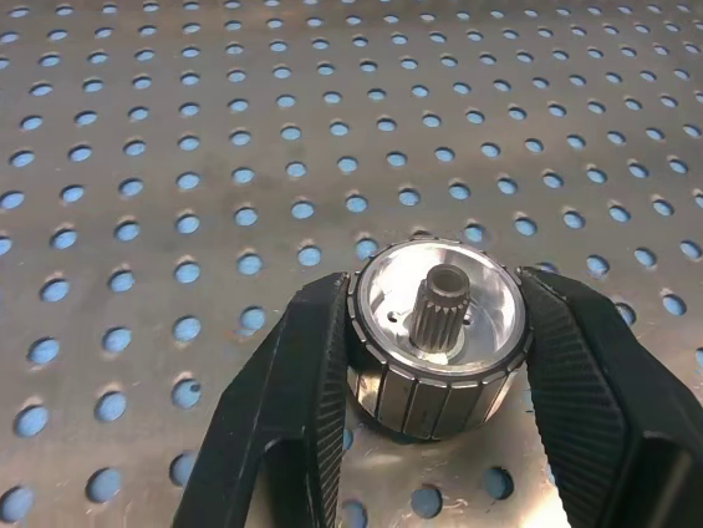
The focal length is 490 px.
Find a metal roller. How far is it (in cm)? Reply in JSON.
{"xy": [441, 306], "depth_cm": 8.6}
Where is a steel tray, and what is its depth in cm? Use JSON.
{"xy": [356, 92], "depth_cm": 18.5}
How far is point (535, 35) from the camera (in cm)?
21.9
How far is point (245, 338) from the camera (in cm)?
12.4
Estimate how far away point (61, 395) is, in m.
0.11
